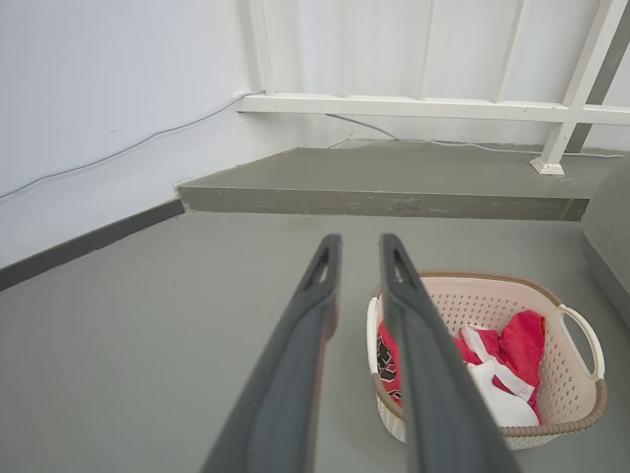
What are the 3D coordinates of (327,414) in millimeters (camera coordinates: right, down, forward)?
(19, 259, 471)

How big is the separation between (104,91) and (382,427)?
0.771 metres

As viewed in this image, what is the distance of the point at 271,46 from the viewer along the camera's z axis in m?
0.776

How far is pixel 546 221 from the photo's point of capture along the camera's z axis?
766mm

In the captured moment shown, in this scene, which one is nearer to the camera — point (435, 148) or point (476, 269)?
point (476, 269)

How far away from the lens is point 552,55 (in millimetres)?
829

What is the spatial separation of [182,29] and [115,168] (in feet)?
1.071

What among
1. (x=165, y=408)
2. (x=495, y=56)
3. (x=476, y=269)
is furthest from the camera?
(x=495, y=56)

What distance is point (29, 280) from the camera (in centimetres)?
72.3

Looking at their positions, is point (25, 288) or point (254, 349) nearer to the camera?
point (254, 349)

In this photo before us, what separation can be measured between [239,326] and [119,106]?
1.649ft

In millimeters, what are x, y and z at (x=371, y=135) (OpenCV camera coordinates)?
(190, -341, 1046)

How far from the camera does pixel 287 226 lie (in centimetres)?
81.3

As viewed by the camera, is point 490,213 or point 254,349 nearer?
point 254,349

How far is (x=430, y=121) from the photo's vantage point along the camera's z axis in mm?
986

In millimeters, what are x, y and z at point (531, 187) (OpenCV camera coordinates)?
(561, -127, 766)

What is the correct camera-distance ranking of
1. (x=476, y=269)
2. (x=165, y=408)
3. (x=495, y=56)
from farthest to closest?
(x=495, y=56) > (x=476, y=269) > (x=165, y=408)

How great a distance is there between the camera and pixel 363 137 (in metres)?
1.052

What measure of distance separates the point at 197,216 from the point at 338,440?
0.631m

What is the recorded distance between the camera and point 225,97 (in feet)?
2.555

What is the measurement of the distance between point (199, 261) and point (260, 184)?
0.239m

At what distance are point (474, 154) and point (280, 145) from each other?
586 millimetres

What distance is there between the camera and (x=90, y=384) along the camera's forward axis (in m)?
0.535
